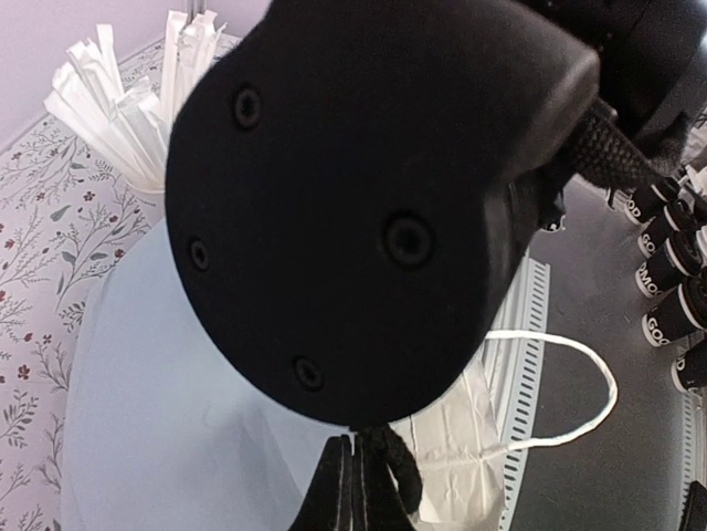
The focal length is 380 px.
Q1. camera-to-spot at pixel column 646, row 277 minus camera-to-spot at pixel column 147, row 416?
1) 8.6 in
2) 2.6 in
3) 4.7 in
A1. 1

Q2. Which is farther out, the spot at pixel column 591, row 450 or the spot at pixel column 479, row 276?
1) the spot at pixel column 591, row 450
2) the spot at pixel column 479, row 276
A2. 1

Q3. How far away does the spot at pixel column 601, row 467 sit from the point where this was shot?
1) 9.4 in
2) 19.9 in
3) 6.5 in
4) 13.7 in
A3. 4

Q4. Give me the range from the camera to the spot at pixel column 52, row 474.
1) 30.7 in
2) 9.2 in
3) 16.8 in
4) 5.0 in
A4. 2

Q5. depth from camera for the spot at pixel column 123, row 128
1) 8.2 in
2) 5.3 in
3) 20.1 in
4) 12.9 in
A5. 1

Q6. What's the distance between the spot at pixel column 123, row 128 and the spot at pixel column 147, row 416?
1) 10.2 in
2) 6.3 in
A6. 1

Q7. Calculate the distance from the spot at pixel column 591, row 450 to the spot at pixel column 646, row 277.
1) 6.8 in
2) 27.3 in
3) 13.6 in
4) 3.4 in
A7. 3

